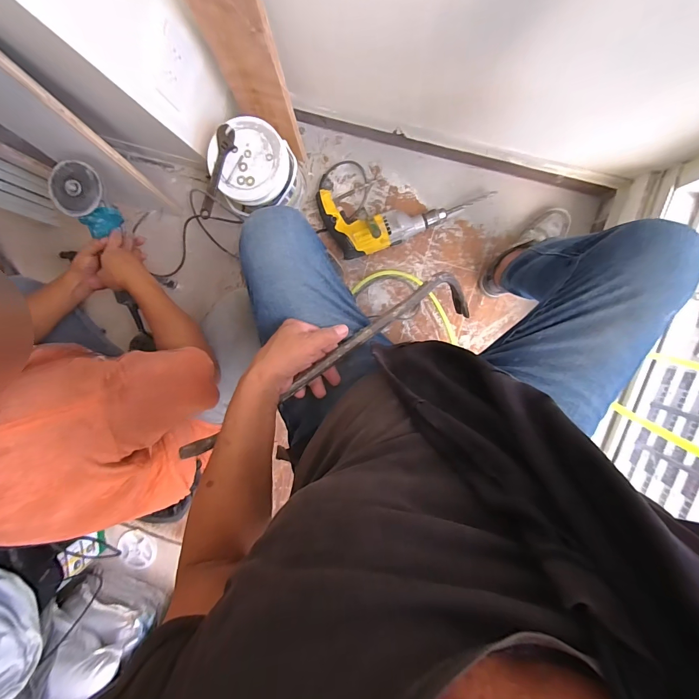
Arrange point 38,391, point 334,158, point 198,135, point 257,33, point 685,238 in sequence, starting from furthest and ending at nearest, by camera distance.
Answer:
point 334,158 → point 198,135 → point 257,33 → point 685,238 → point 38,391

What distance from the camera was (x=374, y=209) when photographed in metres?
0.940

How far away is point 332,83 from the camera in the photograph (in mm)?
753

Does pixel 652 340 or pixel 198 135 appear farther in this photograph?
pixel 198 135

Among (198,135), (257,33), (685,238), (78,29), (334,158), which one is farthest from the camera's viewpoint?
(334,158)

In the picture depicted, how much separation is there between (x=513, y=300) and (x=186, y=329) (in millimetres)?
808

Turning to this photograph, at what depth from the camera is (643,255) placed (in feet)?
1.423

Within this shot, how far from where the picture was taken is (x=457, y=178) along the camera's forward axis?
2.990 feet

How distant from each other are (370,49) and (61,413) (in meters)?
0.761

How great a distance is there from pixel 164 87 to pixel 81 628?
1.354 meters

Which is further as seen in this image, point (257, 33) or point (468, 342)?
point (468, 342)

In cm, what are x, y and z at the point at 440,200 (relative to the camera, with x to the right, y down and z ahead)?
(24.6, -40.3, 95.0)

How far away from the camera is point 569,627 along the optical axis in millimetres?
164

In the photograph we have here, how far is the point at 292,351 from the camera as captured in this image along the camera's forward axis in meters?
0.430

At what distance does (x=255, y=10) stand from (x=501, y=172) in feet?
2.046

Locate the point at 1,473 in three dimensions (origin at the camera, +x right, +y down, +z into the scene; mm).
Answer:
(-335, 119, 338)

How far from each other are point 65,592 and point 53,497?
101.3cm

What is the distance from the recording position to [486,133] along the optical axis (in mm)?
788

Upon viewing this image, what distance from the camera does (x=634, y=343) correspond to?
0.447 meters

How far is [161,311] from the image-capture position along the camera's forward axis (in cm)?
60.9

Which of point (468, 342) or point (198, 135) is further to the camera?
point (468, 342)

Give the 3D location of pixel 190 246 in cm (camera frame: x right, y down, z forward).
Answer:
(-44.5, -28.8, 98.4)

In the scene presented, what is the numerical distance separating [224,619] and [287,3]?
826mm
